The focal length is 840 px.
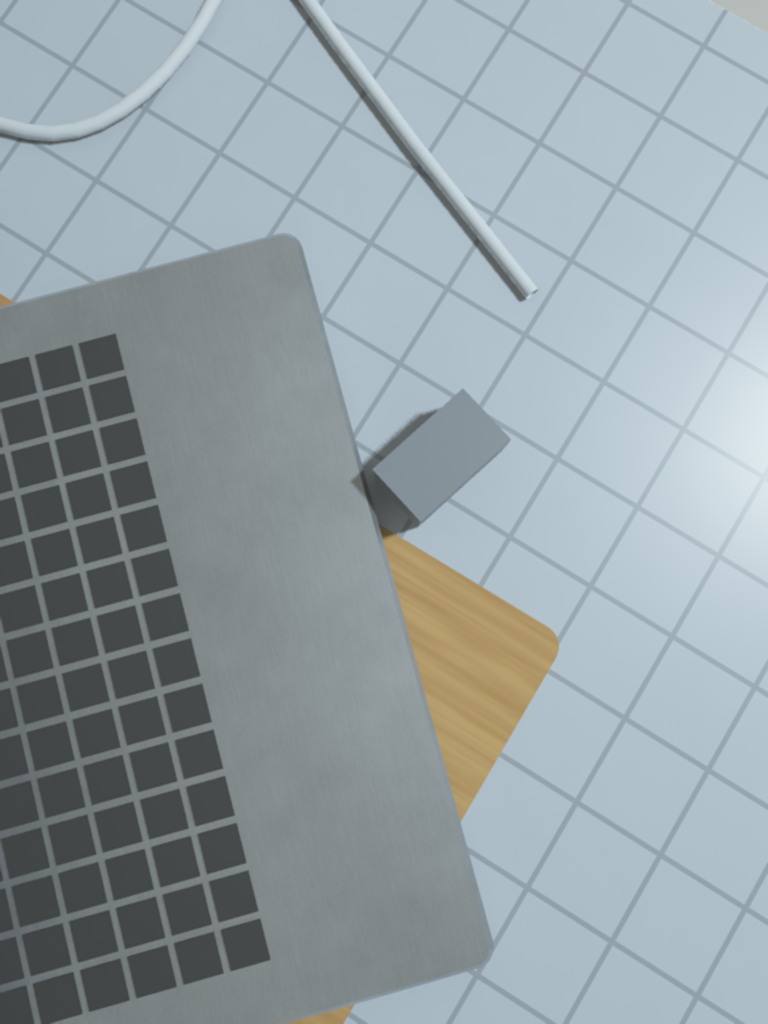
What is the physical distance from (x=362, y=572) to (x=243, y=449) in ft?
0.24

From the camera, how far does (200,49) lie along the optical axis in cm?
38.4

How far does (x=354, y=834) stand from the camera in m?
0.34

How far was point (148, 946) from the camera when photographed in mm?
330

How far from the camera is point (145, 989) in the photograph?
1.075ft

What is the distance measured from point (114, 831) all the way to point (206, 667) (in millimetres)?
73

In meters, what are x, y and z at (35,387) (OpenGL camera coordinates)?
(-0.147, 0.053, -0.353)

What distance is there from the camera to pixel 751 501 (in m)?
0.36

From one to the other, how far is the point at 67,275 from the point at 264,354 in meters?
0.10

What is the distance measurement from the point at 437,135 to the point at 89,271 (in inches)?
6.62

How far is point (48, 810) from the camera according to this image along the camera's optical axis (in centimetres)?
33.5

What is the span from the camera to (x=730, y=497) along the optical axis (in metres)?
0.36

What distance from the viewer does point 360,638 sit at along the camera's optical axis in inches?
13.51

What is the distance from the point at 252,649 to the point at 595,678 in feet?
0.47

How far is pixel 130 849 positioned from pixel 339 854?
84 mm

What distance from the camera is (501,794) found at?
1.144ft

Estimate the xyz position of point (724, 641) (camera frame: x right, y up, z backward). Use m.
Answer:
(0.145, -0.055, -0.355)

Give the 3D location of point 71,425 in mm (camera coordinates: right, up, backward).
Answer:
(-131, 36, -351)
